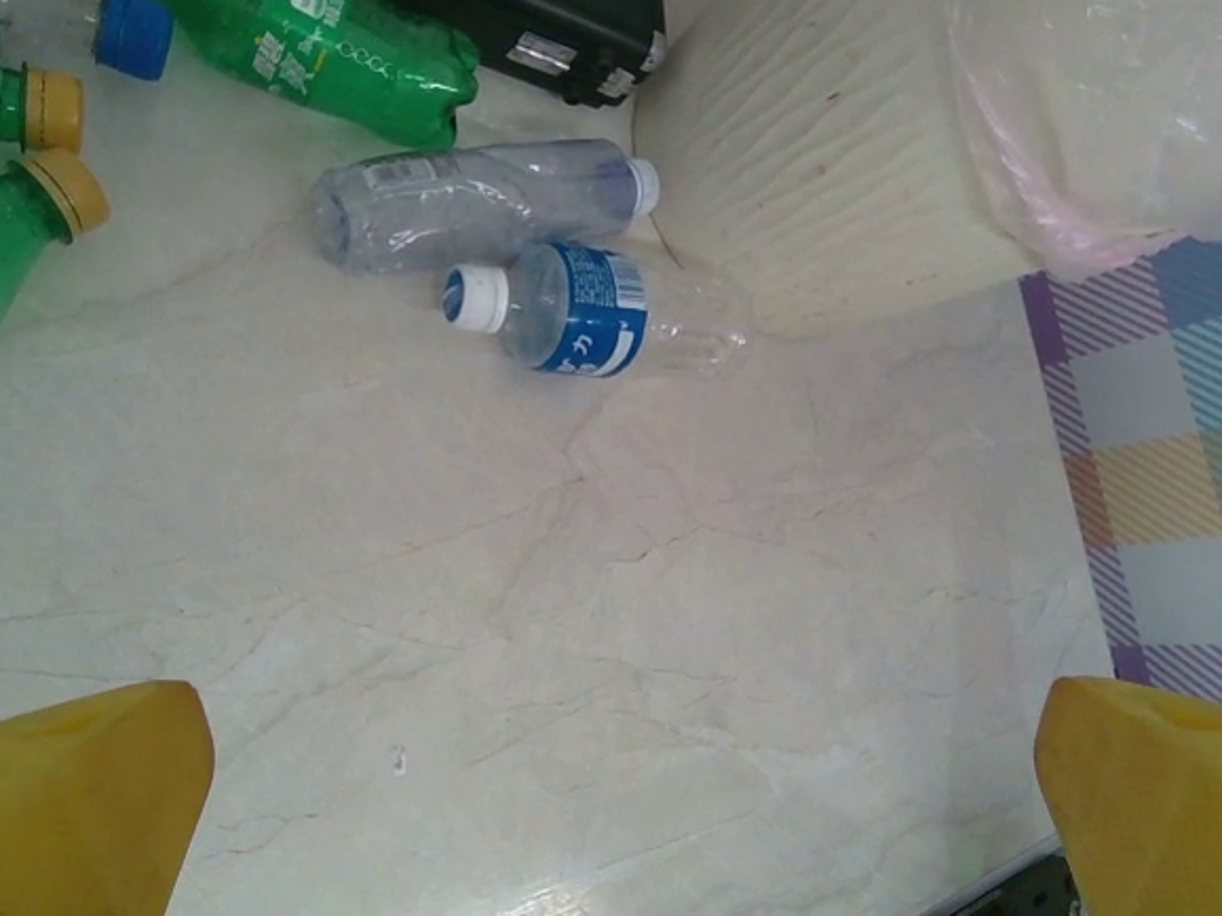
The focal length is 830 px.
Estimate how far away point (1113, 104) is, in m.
0.301
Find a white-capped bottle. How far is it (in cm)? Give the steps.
Pixel: (587, 313)
Edges: (592, 376), (600, 250)
Span in pixels = √((600 − 592)² + (376 − 250)²) = 126 px
True span ≈ 6.1 cm
Distance = focal length × true span / span in pixels = 830 × 6.1 / 126 = 40.2 cm
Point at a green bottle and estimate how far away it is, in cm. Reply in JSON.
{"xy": [269, 13], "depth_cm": 33.8}
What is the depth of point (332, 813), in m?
0.331
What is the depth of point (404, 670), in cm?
36.0
